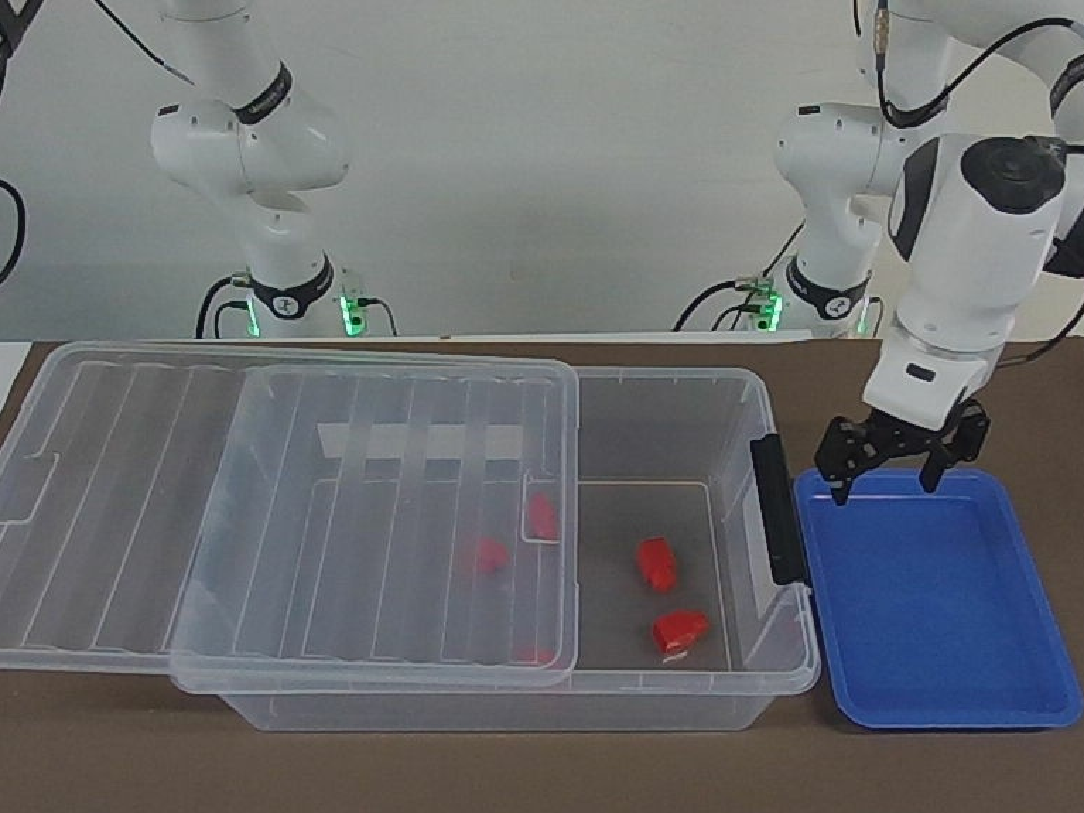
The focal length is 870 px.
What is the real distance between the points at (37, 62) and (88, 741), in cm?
124.5
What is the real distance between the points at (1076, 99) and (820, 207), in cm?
50.0
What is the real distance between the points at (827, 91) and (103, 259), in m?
1.507
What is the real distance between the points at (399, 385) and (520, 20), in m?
0.890
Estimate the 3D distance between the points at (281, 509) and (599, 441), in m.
0.446
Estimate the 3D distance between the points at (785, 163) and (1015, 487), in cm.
51.3
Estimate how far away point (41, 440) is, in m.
0.890
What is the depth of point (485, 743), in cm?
90.2
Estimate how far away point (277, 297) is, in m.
1.267
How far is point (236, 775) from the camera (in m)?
0.878
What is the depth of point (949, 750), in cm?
90.2
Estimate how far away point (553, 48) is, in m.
1.530
